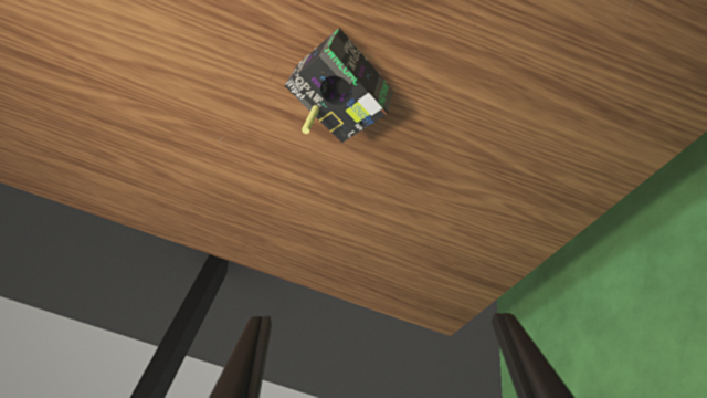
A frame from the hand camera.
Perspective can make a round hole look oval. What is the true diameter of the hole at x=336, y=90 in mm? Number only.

34

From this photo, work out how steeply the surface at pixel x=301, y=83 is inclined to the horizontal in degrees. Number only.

0

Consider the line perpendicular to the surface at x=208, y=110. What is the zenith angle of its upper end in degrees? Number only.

0

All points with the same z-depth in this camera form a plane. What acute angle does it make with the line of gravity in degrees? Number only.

43

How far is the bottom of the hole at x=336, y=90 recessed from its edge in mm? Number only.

24

